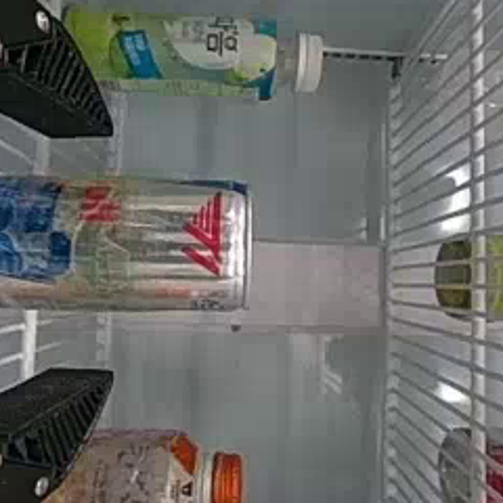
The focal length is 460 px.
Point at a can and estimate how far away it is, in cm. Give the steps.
Position in the image: (124, 244)
Opposite edges: (72, 181), (72, 309)
Size in pixels = 309 - 181 = 128 px
Actual size ≈ 4.8 cm
Depth = focal length * actual size / size in pixels = 460 * 4.8 / 128 = 17.2 cm
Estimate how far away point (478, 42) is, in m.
0.301
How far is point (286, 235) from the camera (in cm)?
46.5
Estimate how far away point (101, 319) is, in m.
0.437
